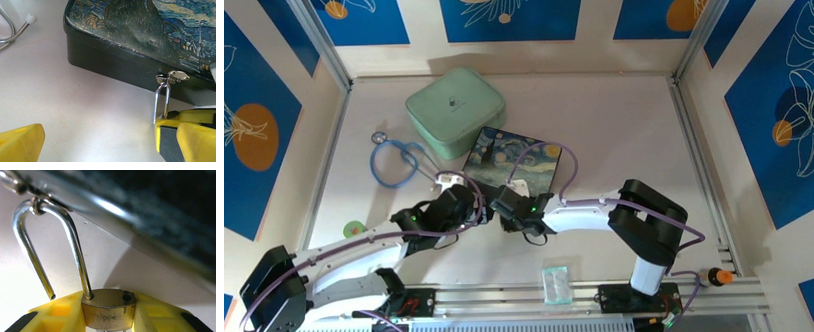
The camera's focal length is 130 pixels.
Please report the left/right offset of the painted box at (128, 30) from the gripper. Use mm. A rough figure will do.

Right 17mm

How big a vertical shift, in the tool frame, aims the gripper at the painted box at (128, 30)? Use mm. A rough figure will do.

Up 61mm

How far ahead of the fingertips is the painted box at (128, 30), measured along the gripper's pointing direction? Use mm. A rough figure will do.

61mm

